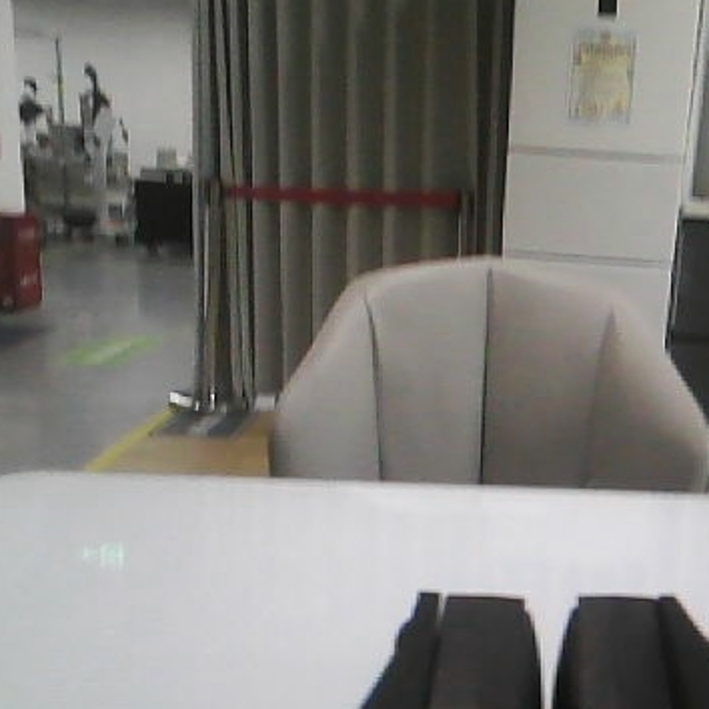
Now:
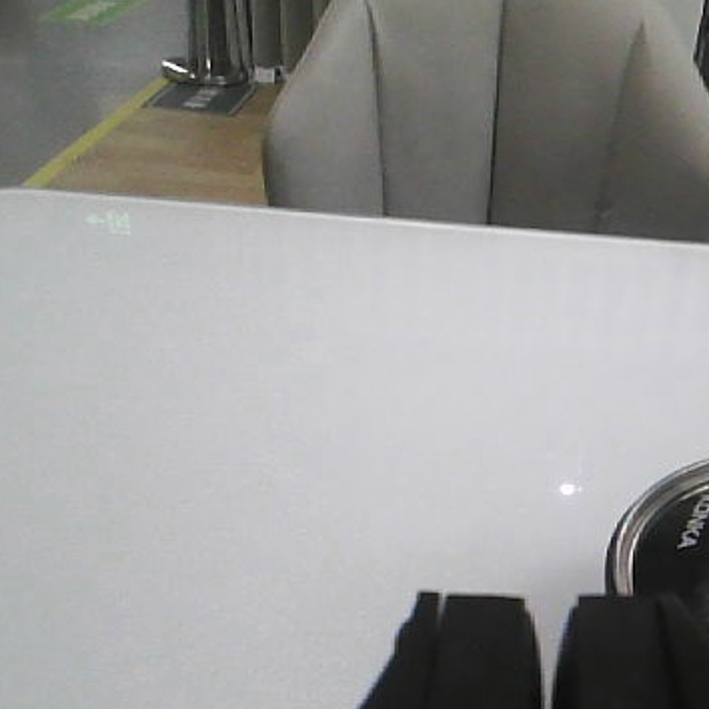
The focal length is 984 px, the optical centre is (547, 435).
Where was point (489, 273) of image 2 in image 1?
[482, 524]
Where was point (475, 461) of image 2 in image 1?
hidden
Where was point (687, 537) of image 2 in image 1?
hidden
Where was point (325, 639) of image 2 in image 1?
out of view
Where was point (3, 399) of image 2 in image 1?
[8, 649]
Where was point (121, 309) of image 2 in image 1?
[128, 568]
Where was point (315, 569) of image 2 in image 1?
out of view
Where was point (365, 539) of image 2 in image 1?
out of view
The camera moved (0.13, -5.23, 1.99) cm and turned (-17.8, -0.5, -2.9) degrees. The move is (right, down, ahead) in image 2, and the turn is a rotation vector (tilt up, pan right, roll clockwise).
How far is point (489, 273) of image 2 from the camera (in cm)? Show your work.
In image 1: (482, 524)
Lens distortion: small
With the camera's turn undone = (482, 524) rotated by (17.8, 0.5, 2.9) degrees = (493, 211)
Disparity in y = 211 - 273 = -62 px
Pixels from centre = 211 - 435 = -224 px
Depth = (focal length × move down - pixels from centre × move ahead) / disparity = (984 × (-5.23) - (-224) × 1.99) / (-62) = (-5146.32 - (-445.76)) / (-62) = -4700.56 / (-62) = 75.8 cm
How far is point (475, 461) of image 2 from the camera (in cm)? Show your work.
In image 1: hidden, so can't triangulate
Depth by eye ≈ 55.1 cm
